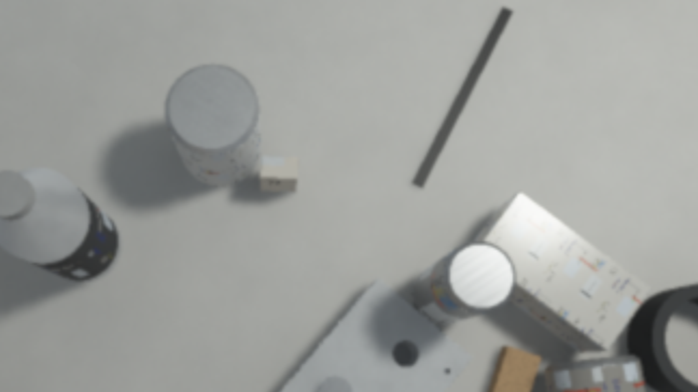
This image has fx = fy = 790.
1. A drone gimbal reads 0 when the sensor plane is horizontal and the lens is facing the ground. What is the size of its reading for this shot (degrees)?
14
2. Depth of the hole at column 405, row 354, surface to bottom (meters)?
0.036
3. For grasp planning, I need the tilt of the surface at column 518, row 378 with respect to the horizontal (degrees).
0
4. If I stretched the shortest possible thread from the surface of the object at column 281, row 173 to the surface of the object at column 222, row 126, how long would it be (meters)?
0.006
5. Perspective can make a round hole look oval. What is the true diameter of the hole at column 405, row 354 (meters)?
0.022
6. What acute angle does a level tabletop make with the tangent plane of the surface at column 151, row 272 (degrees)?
0
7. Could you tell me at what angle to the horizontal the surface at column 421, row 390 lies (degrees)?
0
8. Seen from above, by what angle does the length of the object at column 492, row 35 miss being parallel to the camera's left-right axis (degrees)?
63
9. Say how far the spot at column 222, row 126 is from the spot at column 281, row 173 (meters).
0.078
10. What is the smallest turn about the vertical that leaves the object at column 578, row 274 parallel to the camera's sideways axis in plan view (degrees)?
37
